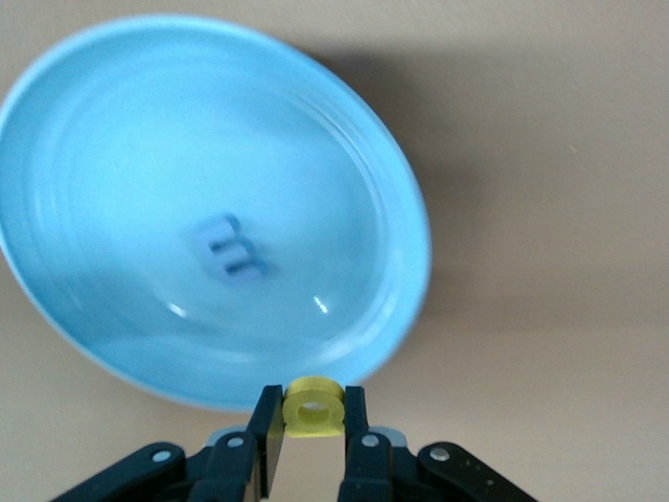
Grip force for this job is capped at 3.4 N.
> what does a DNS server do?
It translates domain names into IP addresses so computers can find each other.
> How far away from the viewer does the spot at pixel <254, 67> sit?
approximately 15.5cm
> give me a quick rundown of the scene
A round blue dish sits on a plain beige surface, with a small blue letter-like piece inside it. Black gripper fingers come in from the bottom edge, pinching a yellow piece with a hole through it. The dish casts a soft shadow to its right.
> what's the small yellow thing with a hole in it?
a small yellow block or letter-shaped piece
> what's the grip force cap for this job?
3.4 N
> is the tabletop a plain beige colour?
Yes, the surface is plain beige.
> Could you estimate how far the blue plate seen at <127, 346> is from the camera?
approximately 22.6cm
